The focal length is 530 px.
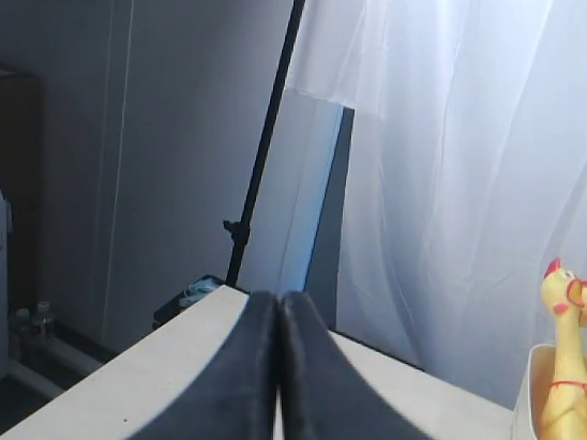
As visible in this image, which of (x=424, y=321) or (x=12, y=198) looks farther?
(x=12, y=198)

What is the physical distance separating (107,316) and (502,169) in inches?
50.31

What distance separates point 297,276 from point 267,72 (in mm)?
489

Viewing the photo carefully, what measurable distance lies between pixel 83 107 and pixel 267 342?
1524 mm

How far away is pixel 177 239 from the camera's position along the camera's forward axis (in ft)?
4.73

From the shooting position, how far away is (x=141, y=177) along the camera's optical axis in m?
1.44

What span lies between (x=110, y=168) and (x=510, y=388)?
112.5 cm

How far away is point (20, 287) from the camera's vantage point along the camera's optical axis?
163.2 centimetres

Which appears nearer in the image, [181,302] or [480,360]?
[480,360]

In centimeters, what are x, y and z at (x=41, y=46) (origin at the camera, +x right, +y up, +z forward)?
(-71.4, 49.1, 145.4)

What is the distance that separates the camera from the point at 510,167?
830mm

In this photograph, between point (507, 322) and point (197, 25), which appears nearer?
point (507, 322)

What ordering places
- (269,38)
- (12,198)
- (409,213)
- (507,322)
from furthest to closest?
(12,198)
(269,38)
(409,213)
(507,322)

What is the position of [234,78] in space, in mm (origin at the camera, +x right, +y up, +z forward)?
(-141, 335, 1228)

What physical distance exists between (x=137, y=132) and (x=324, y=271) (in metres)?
0.64

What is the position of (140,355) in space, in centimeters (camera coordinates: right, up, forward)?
(-20.4, -18.1, 71.2)

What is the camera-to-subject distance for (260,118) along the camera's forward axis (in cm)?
123.2

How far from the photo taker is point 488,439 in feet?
2.32

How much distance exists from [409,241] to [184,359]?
0.47 m

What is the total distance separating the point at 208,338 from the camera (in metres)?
0.78

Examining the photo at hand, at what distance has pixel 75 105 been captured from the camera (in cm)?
146.5

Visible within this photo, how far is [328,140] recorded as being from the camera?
117.1 cm

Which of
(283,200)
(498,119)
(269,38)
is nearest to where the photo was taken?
(498,119)
